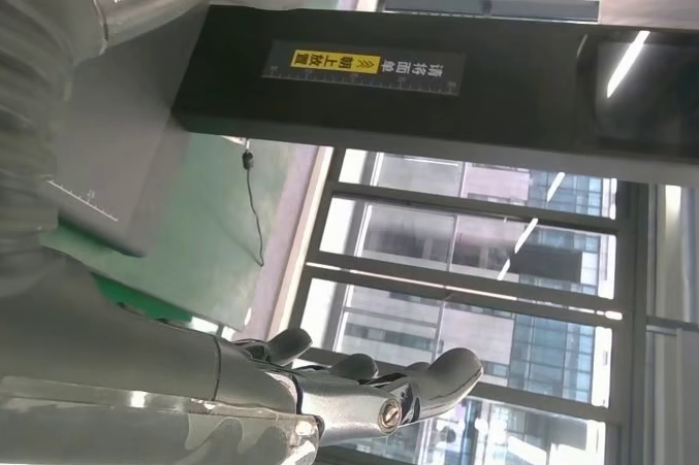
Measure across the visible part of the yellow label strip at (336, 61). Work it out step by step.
Physical size ≈ 9.0 cm
Edges: (293, 58), (380, 65)
Apparent size = √((380 - 293)² + (65 - 58)²) = 87 px
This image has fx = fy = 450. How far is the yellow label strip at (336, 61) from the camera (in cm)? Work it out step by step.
Distance from the camera = focal length × physical size / apparent size = 450 × 9.0 / 87 = 46.6 cm
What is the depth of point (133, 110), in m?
0.403
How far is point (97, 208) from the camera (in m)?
0.384
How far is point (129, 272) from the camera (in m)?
0.483
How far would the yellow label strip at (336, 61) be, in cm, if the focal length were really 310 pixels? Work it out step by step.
Distance from the camera = focal length × physical size / apparent size = 310 × 9.0 / 87 = 32.1 cm
